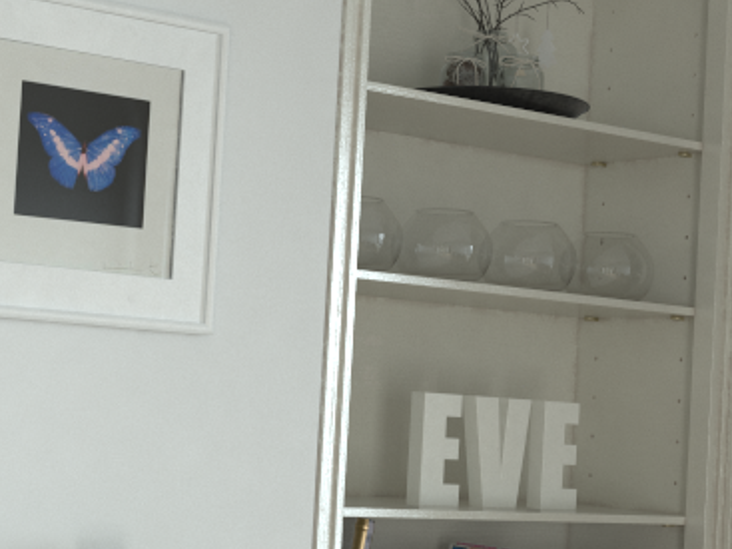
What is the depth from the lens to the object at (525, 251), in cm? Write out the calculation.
Edge pixels: (490, 257), (576, 257)
Actual size parallel to the image plane ≈ 16.5 cm
Size in the image = 576 - 490 = 86 px
Focal length ≈ 1770 px
Distance from the camera = focal length * actual size / size in the image = 1770 * 16.5 / 86 = 339.6 cm
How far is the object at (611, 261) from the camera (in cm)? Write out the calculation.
Edge pixels: (580, 265), (652, 265)
Actual size parallel to the image plane ≈ 14.4 cm
Size in the image = 652 - 580 = 72 px
Distance from the camera = focal length * actual size / size in the image = 1770 * 14.4 / 72 = 354.0 cm
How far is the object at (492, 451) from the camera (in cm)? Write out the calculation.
Edge pixels: (407, 452), (577, 452)
Actual size parallel to the image plane ≈ 32.0 cm
Size in the image = 577 - 407 = 170 px
Distance from the camera = focal length * actual size / size in the image = 1770 * 32.0 / 170 = 333.2 cm
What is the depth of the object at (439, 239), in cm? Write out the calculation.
Edge pixels: (401, 246), (491, 246)
Actual size parallel to the image plane ≈ 16.9 cm
Size in the image = 491 - 401 = 90 px
Distance from the camera = focal length * actual size / size in the image = 1770 * 16.9 / 90 = 332.4 cm
